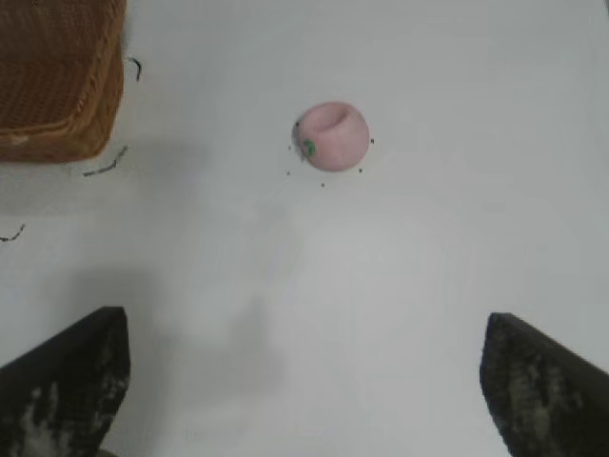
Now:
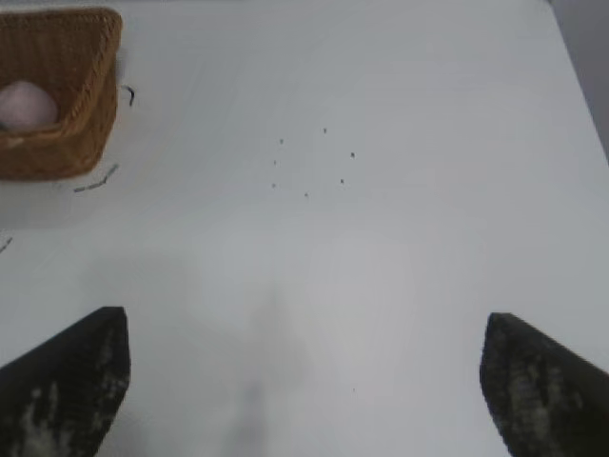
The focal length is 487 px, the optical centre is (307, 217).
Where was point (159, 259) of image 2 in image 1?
[174, 259]
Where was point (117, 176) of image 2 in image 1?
[128, 158]
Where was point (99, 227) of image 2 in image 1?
[112, 218]
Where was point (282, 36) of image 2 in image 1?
out of view
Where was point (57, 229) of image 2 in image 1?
[70, 220]
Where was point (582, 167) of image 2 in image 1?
out of view
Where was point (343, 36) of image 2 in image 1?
out of view
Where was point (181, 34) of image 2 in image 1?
out of view
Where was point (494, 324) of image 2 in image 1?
on the gripper
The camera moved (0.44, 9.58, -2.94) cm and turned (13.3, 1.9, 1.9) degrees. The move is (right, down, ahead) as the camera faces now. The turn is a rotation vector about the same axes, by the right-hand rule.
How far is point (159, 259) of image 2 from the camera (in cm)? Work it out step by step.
Same point in image 1: (174, 259)
Lens distortion: small
With the camera's turn undone = (174, 259) rotated by (-13.3, -1.9, -1.9) degrees = (153, 383)
Shift in y = 383 - 259 = 124 px
Pixels from centre = 383 - 217 = 166 px
Depth = (focal length × move down - pixels from centre × move ahead) / shift = (487 × 9.58 - 166 × (-2.94)) / 124 = (4665.46 - (-488.04)) / 124 = 5153.5 / 124 = 41.6 cm
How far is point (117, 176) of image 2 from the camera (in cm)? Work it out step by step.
Same point in image 1: (128, 158)
Lens distortion: small
With the camera's turn undone = (128, 158) rotated by (-13.3, -1.9, -1.9) degrees = (109, 278)
Shift in y = 278 - 176 = 102 px
Pixels from centre = 278 - 217 = 61 px
Depth = (focal length × move down - pixels from centre × move ahead) / shift = (487 × 9.58 - 61 × (-2.94)) / 102 = (4665.46 - (-179.34)) / 102 = 4844.8 / 102 = 47.5 cm
